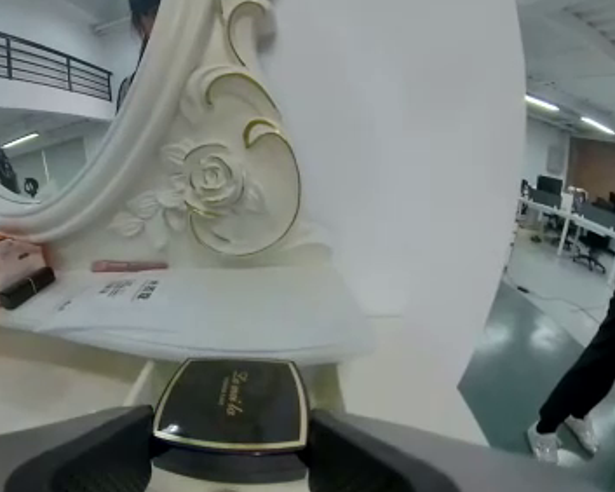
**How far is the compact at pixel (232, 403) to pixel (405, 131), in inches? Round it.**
12 in.

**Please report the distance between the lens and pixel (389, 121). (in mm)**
278 mm.

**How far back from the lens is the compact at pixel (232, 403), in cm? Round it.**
9 cm.

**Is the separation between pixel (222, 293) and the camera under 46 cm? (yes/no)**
Yes.

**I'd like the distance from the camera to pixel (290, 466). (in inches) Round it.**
3 in.

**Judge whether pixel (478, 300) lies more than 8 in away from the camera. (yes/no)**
Yes.

